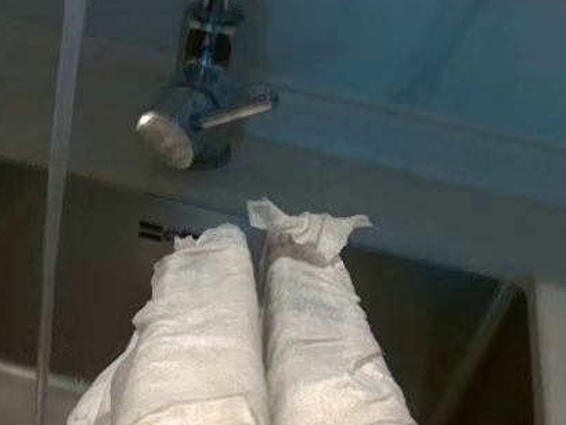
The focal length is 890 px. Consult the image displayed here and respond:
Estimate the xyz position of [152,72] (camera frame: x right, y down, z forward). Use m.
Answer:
(-0.105, -0.109, 0.711)

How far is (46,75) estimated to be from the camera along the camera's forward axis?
726 millimetres

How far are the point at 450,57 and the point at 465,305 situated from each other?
0.18 m

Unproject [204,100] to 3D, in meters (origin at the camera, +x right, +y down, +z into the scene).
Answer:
(-0.054, -0.073, 0.595)

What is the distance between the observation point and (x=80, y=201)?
0.66 m

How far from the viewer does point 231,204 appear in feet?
2.10

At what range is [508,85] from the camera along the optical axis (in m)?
0.68

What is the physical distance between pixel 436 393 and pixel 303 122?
0.23 m

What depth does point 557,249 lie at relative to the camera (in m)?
0.65

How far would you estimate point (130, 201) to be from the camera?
2.121 ft

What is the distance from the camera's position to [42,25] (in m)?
0.71

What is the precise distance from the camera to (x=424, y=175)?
0.70 meters

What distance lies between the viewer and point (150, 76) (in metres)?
0.71

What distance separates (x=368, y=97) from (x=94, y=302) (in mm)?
264

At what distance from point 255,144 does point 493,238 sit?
18.9 cm

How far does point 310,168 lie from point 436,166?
0.10 meters

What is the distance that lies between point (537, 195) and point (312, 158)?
0.17 m

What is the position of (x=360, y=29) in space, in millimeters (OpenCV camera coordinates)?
(52, -130, 676)
